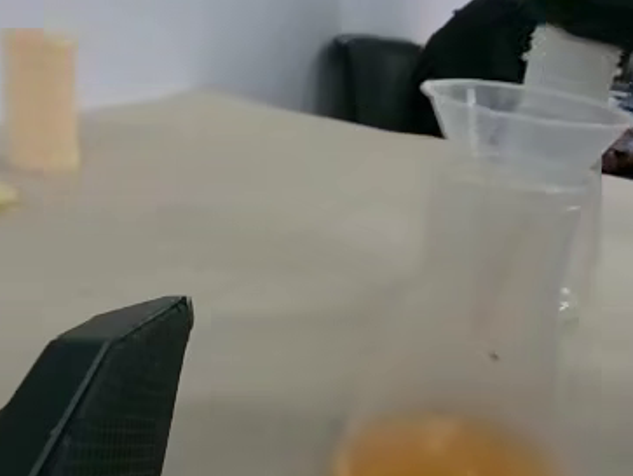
**Question:** Guess how far the spot at pixel column 142, row 410 is from the lens.
**Answer:** 8 centimetres

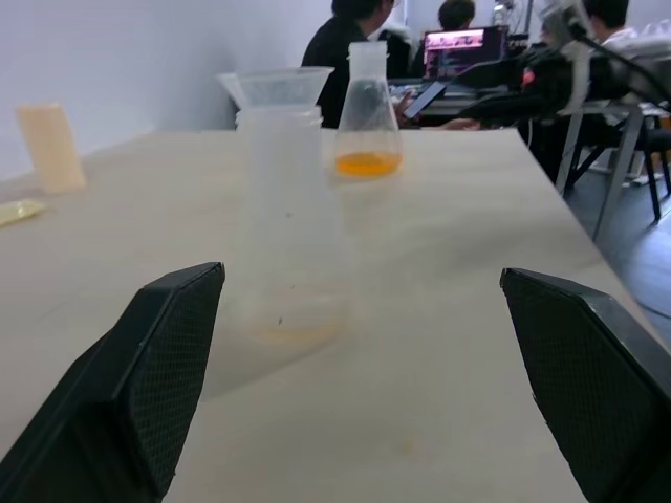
**Question:** Guess how far the spot at pixel column 577, row 86 is from the lens.
**Answer:** 37 centimetres

